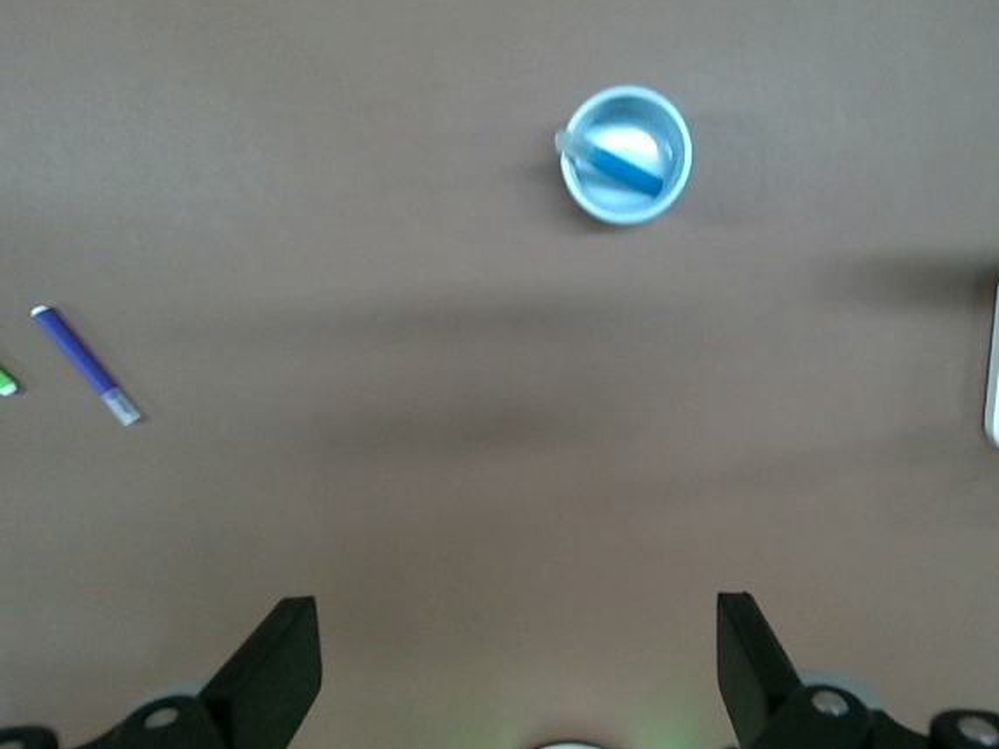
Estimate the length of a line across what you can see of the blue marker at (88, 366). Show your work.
True span ≈ 13.1 cm
Edges: (39, 307), (134, 421)
Span in the image = √((134 − 39)² + (421 − 307)²) = 148 px
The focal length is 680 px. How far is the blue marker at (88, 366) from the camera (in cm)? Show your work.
Distance = focal length × true span ÷ span in the image = 680 × 13.1 ÷ 148 = 60.2 cm
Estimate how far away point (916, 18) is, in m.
0.517
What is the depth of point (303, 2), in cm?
54.7
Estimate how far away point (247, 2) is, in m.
0.550
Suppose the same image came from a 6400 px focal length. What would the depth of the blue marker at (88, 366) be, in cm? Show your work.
Distance = focal length × true span ÷ span in the image = 6400 × 13.1 ÷ 148 = 566.5 cm
